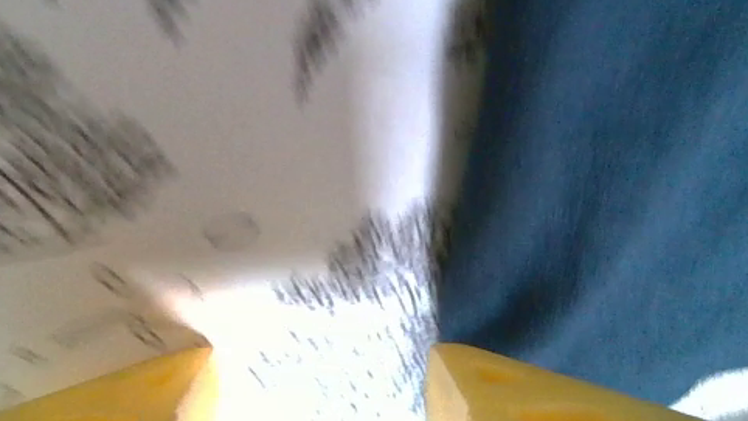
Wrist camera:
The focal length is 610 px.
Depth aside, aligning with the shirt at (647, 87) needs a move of 4.8 cm right and 4.1 cm up.
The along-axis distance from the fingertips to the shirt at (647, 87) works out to 1.6 cm.
